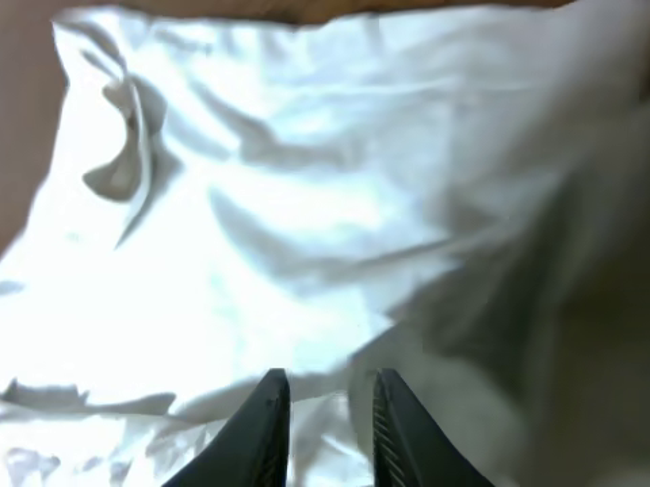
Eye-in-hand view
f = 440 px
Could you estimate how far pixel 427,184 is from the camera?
0.140 metres
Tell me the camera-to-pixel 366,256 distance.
0.154 metres
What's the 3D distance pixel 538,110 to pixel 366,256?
0.070 metres
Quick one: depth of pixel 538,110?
0.121 metres
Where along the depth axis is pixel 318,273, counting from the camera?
0.164 metres
